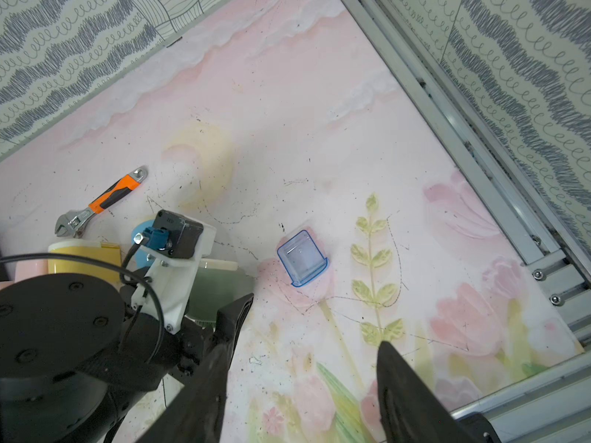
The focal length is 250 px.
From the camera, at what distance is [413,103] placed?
362 millimetres

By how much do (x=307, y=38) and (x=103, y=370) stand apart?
482 mm

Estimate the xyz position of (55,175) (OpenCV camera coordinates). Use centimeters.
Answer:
(-48.5, -8.6, 50.5)

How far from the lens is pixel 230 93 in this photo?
43.8 centimetres

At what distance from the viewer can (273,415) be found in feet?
1.078

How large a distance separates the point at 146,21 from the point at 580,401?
2.728ft

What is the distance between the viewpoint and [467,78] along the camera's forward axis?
364 millimetres

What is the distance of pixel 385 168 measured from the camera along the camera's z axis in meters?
0.350

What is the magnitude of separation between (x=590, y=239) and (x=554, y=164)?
9.7 centimetres

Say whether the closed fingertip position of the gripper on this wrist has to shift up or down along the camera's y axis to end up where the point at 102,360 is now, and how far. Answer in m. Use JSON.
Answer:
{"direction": "down", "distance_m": 0.021}

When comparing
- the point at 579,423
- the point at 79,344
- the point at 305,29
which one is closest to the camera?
the point at 79,344

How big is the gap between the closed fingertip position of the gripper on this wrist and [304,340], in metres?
0.259

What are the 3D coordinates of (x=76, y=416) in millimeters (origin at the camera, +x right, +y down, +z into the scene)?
(-118, 98, 137)

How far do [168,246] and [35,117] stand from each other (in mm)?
608

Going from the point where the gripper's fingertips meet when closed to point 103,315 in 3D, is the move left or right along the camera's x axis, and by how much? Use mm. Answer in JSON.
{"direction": "left", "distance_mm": 110}

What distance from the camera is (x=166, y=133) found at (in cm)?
45.7

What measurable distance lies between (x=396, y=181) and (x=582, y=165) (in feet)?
0.629

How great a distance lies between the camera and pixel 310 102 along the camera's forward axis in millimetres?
397

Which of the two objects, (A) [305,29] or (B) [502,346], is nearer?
(B) [502,346]

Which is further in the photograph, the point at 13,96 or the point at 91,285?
the point at 13,96

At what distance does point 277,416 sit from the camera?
0.327 meters

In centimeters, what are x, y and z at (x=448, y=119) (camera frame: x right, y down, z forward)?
(22.7, -14.1, 36.1)

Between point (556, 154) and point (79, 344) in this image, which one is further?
point (556, 154)

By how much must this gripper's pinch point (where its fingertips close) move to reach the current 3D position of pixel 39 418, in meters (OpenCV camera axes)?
(-0.125, 0.040, 0.027)

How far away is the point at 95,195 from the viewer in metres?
0.471

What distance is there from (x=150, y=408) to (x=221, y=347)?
1.298ft

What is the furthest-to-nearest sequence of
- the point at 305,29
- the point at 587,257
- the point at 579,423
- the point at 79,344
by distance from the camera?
1. the point at 305,29
2. the point at 587,257
3. the point at 579,423
4. the point at 79,344
